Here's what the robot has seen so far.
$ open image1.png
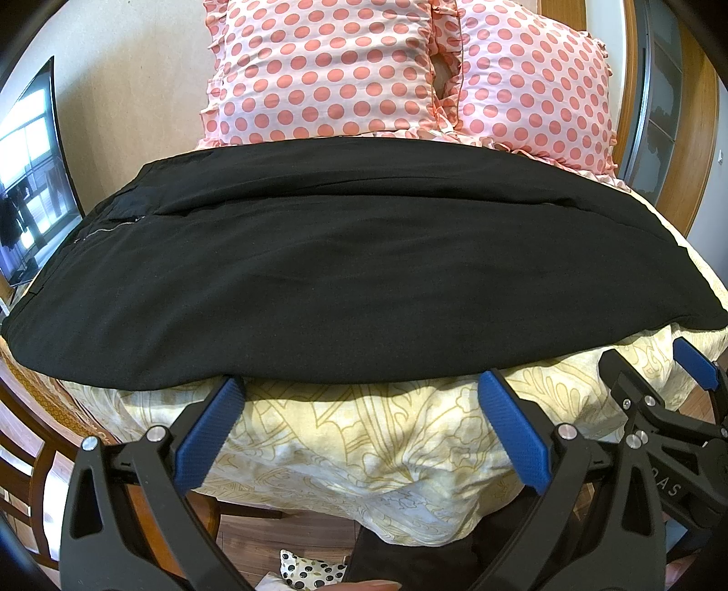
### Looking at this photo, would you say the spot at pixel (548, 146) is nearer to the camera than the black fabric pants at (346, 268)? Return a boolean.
False

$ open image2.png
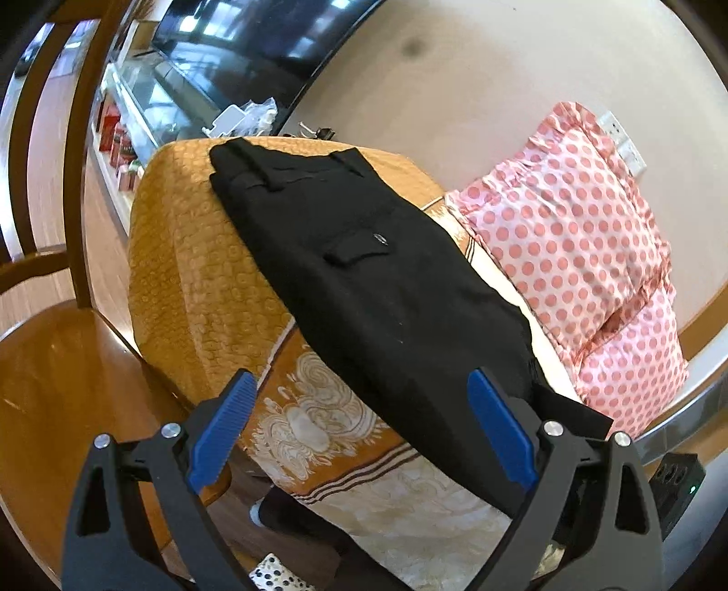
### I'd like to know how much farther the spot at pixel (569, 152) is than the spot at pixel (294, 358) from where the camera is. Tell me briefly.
by 10.3 inches

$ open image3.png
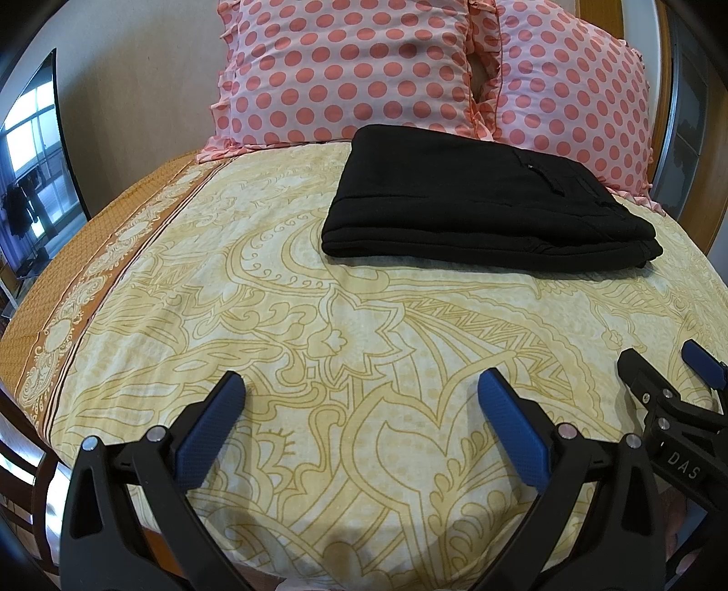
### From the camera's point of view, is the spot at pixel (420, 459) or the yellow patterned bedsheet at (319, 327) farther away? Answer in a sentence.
It's the yellow patterned bedsheet at (319, 327).

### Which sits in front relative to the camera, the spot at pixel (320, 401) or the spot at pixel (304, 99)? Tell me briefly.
Going with the spot at pixel (320, 401).

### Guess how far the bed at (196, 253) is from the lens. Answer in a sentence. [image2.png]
I'd say 6.5 inches.

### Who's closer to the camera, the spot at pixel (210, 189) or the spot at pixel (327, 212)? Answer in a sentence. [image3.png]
I'd say the spot at pixel (327, 212).

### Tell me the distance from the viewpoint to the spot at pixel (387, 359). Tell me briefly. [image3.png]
4.7 inches or so.

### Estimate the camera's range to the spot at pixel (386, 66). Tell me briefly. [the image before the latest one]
22.0 inches from the camera.

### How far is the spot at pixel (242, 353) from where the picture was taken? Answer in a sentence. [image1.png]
It's 4.4 inches away.

